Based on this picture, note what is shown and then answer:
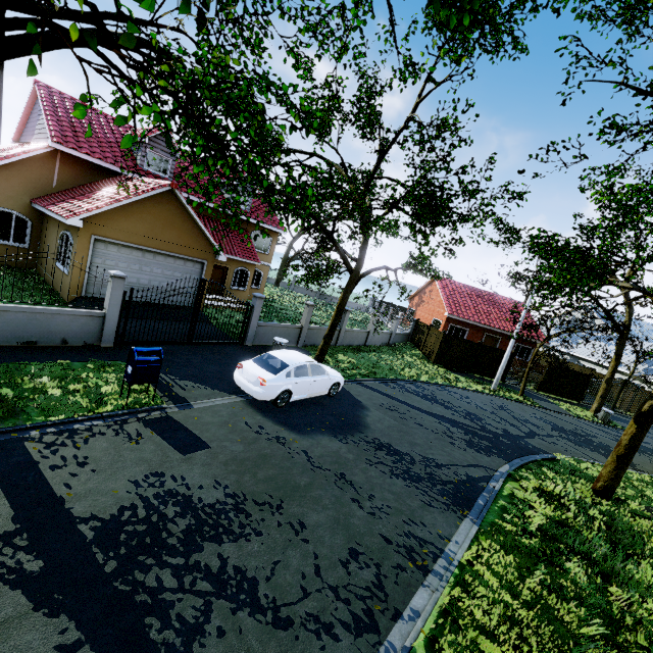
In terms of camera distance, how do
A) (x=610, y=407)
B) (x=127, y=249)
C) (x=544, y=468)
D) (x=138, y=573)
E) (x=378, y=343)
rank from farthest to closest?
(x=610, y=407), (x=378, y=343), (x=127, y=249), (x=544, y=468), (x=138, y=573)

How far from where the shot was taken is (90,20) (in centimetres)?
552

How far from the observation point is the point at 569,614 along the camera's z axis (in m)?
5.77

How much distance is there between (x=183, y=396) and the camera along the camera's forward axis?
931 cm

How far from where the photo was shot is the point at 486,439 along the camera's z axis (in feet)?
42.8

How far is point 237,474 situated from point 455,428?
9.63 m

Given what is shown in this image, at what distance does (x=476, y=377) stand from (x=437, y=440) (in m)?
15.2

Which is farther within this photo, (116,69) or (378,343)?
(378,343)

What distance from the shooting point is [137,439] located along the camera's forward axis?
7004mm

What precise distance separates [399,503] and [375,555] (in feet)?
5.95

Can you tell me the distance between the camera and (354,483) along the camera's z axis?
25.4 ft

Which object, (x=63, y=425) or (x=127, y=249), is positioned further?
(x=127, y=249)

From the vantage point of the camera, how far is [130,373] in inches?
311

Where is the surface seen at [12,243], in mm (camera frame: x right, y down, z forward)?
(-15202, -4029, 15820)

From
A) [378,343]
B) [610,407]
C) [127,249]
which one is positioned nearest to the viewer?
[127,249]

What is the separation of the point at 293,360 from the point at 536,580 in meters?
7.83

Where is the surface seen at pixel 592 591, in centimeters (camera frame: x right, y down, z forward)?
(501, 499, 615)

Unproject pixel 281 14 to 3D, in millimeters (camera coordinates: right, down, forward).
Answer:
(-1052, -7220, 7562)

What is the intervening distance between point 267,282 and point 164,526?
42.1m

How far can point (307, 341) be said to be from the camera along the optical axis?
18984 millimetres

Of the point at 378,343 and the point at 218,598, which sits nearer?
the point at 218,598

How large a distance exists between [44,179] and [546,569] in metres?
23.8

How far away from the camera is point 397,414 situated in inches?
503
